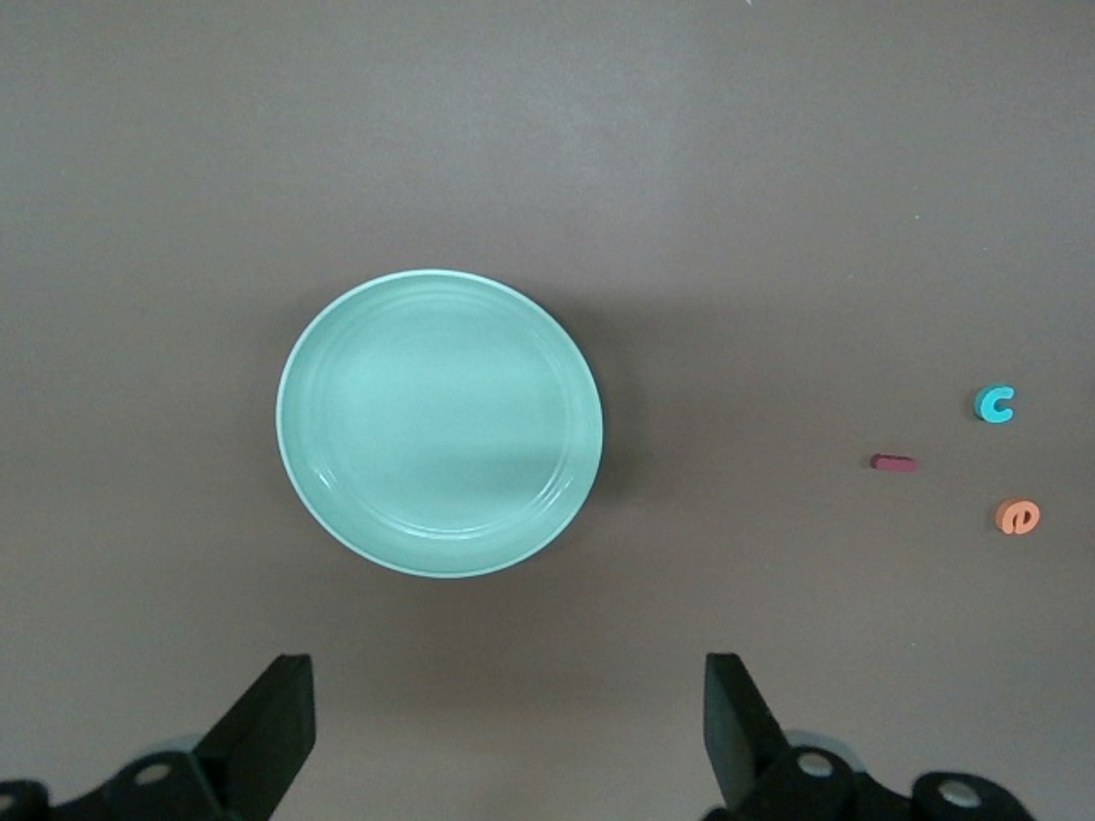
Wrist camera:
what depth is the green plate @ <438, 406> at 42.4 cm
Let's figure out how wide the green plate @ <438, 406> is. 19.7 cm
